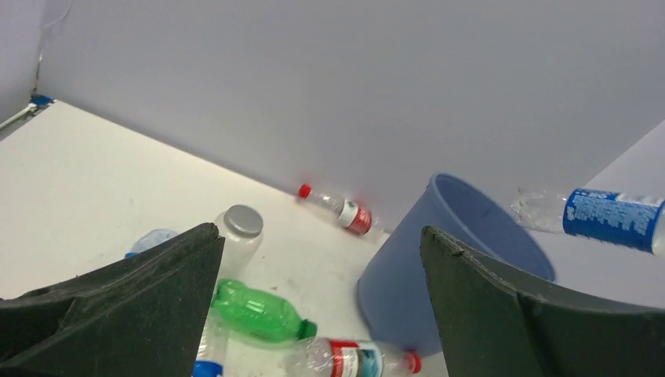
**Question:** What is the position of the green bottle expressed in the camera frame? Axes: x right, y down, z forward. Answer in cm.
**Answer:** [-10.3, 16.3, 45.6]

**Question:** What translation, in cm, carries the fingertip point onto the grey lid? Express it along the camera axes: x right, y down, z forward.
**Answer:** [-11.6, 3.4, 29.7]

